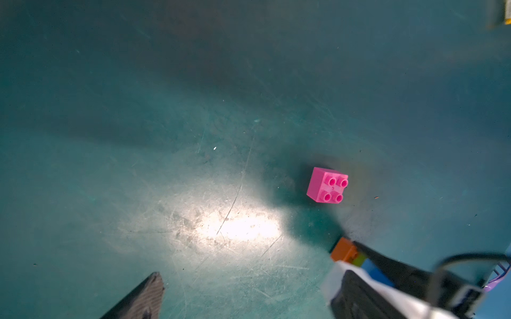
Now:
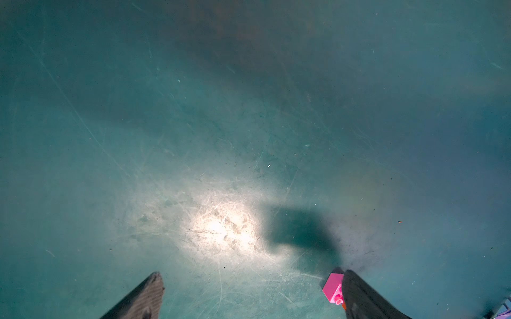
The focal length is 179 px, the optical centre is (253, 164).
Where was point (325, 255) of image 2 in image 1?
[298, 242]
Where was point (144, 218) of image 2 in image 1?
[71, 223]
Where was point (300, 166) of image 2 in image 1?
[252, 145]
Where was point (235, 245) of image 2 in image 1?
[191, 242]
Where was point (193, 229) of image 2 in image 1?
[136, 230]
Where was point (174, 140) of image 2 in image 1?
[88, 127]
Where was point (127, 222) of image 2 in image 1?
[50, 230]
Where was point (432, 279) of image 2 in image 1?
[419, 254]
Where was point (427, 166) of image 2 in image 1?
[397, 133]
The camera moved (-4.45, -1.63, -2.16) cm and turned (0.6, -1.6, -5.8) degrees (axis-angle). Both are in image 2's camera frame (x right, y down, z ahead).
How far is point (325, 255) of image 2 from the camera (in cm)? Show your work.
Same point in image 1: (298, 242)
Lens distortion: small, but non-square pixels can throw off triangulation
Estimated depth ≈ 24.5 cm
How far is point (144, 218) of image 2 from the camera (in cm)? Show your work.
Same point in image 1: (71, 223)
Lens distortion: small
With the camera's turn undone = (71, 223) rotated by (-0.6, 1.6, 5.8) degrees = (75, 205)
Parallax in x = 75 − 144 = -69 px
Pixels from centre = 75 − 253 = -178 px
Depth = (focal length × move right − pixels from centre × move ahead) / parallax = (179 × (-4.45) − (-178) × (-2.16)) / (-69) = (-796.55 − 384.48) / (-69) = -1181.03 / (-69) = 17.1 cm
